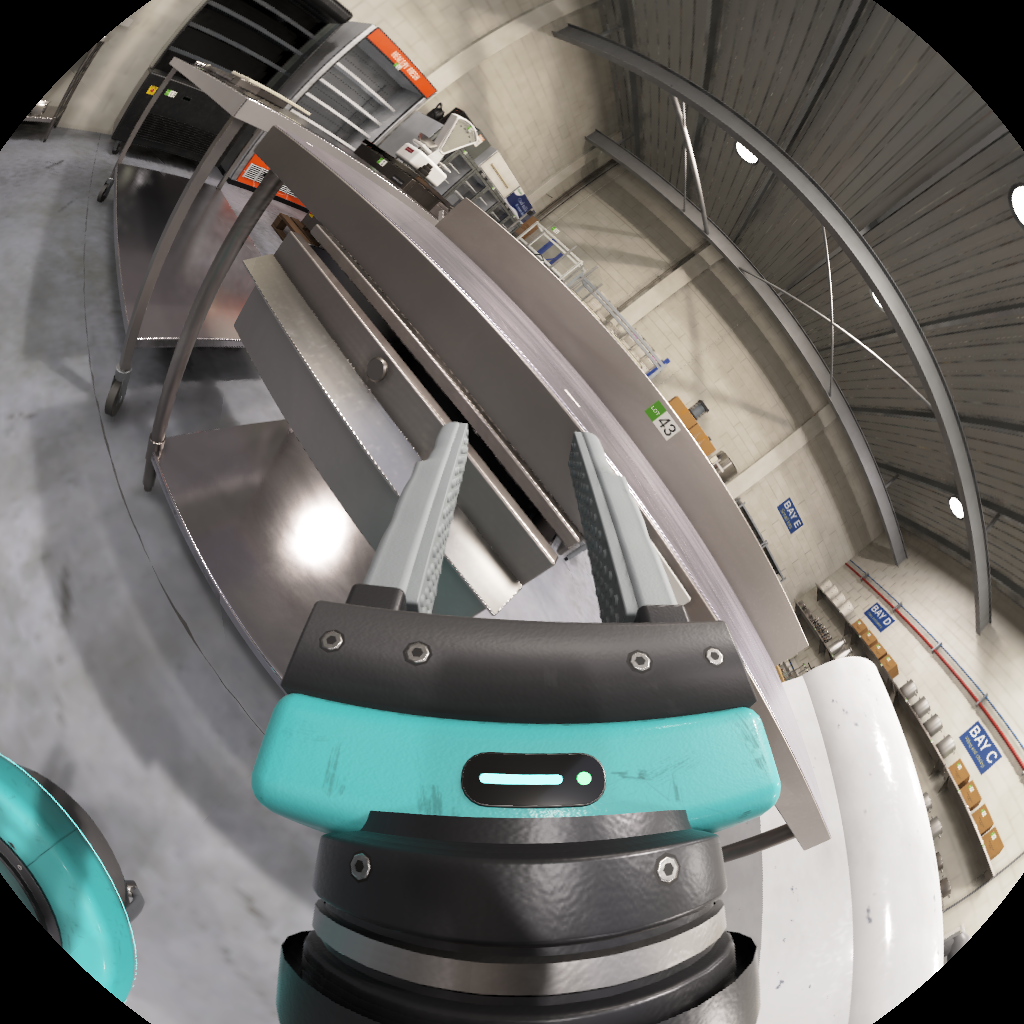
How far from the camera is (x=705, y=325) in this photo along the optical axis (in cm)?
658.9

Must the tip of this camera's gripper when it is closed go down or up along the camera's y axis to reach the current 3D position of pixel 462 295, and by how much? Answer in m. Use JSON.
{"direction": "up", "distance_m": 0.161}

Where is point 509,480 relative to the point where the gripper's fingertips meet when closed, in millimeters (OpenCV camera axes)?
(-8, -27, 517)

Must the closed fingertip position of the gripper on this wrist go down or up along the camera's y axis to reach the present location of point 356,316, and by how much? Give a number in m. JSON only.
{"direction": "up", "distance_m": 0.148}

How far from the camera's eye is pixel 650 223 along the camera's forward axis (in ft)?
20.446

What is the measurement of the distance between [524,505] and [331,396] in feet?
1.410

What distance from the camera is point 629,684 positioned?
0.178 ft

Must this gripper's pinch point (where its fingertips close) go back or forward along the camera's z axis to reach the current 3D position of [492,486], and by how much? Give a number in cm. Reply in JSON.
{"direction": "forward", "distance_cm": 13.3}

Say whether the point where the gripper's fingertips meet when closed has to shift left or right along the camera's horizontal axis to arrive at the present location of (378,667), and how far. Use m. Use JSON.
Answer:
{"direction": "left", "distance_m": 0.024}

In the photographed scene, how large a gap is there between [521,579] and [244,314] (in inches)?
17.66

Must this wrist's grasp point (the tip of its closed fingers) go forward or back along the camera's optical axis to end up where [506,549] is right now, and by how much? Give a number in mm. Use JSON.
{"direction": "forward", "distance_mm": 143}

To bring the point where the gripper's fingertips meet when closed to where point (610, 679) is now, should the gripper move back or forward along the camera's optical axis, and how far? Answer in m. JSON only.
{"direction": "back", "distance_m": 0.110}

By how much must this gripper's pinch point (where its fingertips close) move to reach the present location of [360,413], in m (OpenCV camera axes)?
(-0.130, -0.052, 0.126)

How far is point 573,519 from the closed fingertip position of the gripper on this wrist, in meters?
0.166

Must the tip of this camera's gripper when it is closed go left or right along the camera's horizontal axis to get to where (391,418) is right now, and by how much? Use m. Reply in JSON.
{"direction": "left", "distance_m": 0.108}

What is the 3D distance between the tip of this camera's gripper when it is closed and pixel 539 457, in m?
0.151

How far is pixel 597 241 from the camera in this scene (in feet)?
22.050

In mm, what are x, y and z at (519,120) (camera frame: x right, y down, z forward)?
(124, -6490, 3839)

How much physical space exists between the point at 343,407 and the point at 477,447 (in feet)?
1.260

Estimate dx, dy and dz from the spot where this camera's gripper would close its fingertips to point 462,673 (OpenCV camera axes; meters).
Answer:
(-0.011, 0.055, -0.111)
